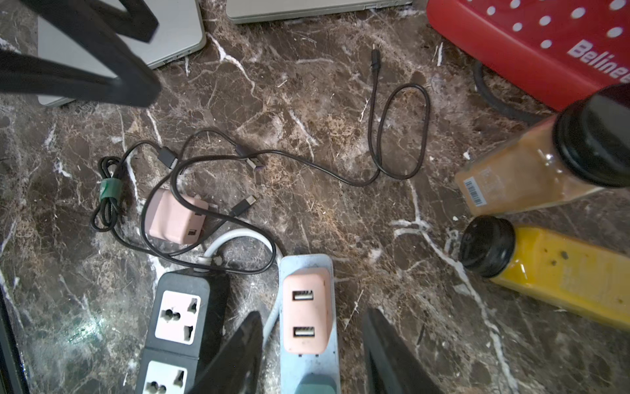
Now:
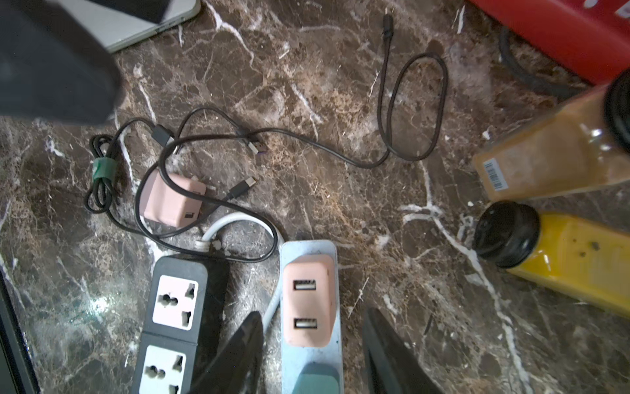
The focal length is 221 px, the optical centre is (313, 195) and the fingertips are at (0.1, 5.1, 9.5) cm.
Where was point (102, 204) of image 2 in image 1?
[108, 222]
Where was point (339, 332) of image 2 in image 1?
[336, 343]
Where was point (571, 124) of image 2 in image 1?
[531, 149]
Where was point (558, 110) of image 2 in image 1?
[520, 136]
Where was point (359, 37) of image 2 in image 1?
[350, 69]
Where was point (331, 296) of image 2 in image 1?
[328, 307]
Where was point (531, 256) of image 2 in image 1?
[509, 266]
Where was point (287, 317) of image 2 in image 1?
[287, 326]
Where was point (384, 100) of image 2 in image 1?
[374, 124]
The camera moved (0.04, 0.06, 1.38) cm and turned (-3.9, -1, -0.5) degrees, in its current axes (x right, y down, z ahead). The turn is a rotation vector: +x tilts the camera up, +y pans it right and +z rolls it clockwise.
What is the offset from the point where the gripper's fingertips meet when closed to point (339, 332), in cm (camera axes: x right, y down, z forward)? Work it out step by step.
In image 1: (336, 343)
Lens distortion: small
Corrected for the turn = (336, 343) rotated by (3.9, 1, 0.5) degrees = (338, 323)
Parallax in y = 323 - 332 = -9 px, too small to triangulate
Depth ~ 15.6 cm
Right of the camera ~ 1.8 cm
Down from the camera ~ 9.0 cm
Offset = (right, down, depth) - fingertips = (1.8, 9.0, 15.6) - (0.1, 5.1, 9.5) = (1.7, 3.9, 6.1) cm
Between the fingers? no
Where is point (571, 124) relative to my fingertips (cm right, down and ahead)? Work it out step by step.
In image 1: (531, 149)
Lens distortion: small
Corrected for the turn = (531, 149) rotated by (3.9, 1, 0.5) degrees = (543, 134)
Parallax in x = 543 - 571 = -28 px
Pixels from centre = 543 - 313 = 230 px
Depth = (focal length * move right - pixels from centre * move ahead) / parallax = (221 * 0.04 - 230 * 1.38) / (-28) = (8.84 - 317.4) / (-28) = -308.56 / (-28) = 11.0 cm
Right of the camera ~ 12.9 cm
Down from the camera ~ -3.3 cm
Offset = (right, down, depth) - fingertips = (12.9, -3.3, 11.0) - (0.1, 5.1, 9.5) = (12.8, -8.4, 1.5) cm
Between the fingers? no
